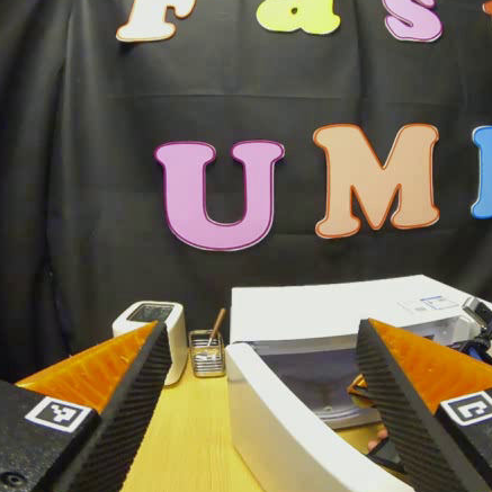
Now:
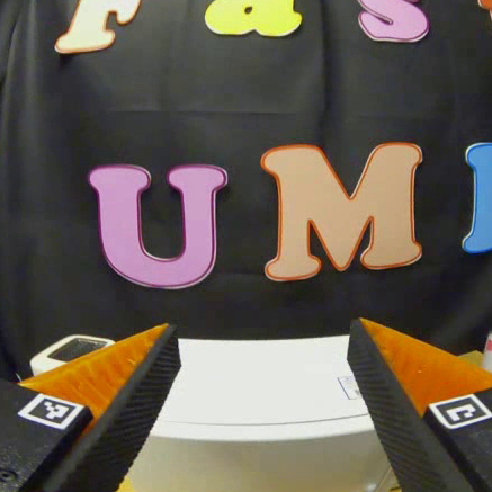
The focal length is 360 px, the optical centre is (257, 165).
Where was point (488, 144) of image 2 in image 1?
[490, 127]
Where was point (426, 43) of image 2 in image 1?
[440, 42]
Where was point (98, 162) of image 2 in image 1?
[166, 139]
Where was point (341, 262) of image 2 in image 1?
[376, 222]
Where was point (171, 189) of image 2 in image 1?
[234, 162]
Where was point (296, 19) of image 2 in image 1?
[335, 20]
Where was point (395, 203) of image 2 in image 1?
[418, 174]
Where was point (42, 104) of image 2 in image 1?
[103, 87]
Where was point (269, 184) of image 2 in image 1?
[319, 156]
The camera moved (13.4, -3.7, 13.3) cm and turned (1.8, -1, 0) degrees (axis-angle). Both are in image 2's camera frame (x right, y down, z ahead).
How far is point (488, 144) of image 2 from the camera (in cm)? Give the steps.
Same point in image 1: (490, 127)
Lens distortion: too large to triangulate
Depth ≈ 72.8 cm
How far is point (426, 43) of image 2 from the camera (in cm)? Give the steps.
Same point in image 1: (440, 42)
Lens distortion: too large to triangulate
Depth ≈ 78.2 cm
